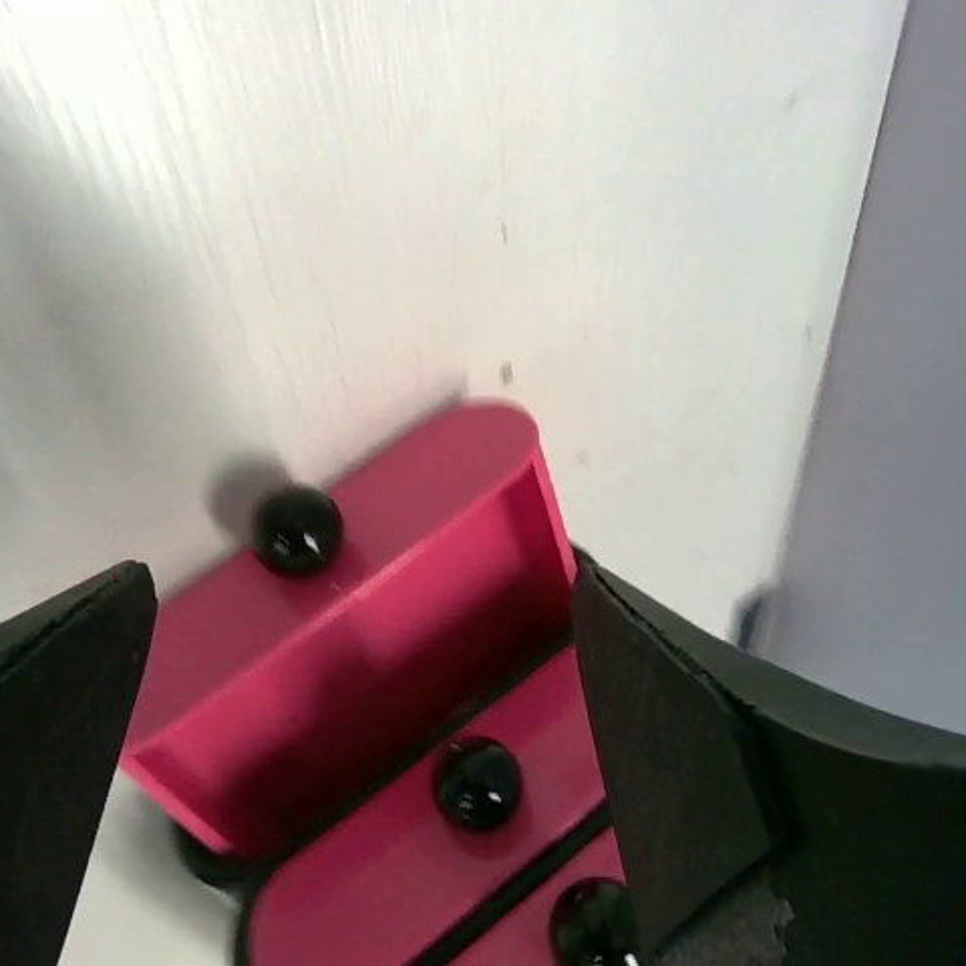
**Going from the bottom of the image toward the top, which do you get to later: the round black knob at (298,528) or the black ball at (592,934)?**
The round black knob

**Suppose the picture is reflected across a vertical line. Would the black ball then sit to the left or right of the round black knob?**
Left

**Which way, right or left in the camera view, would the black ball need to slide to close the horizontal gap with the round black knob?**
Left

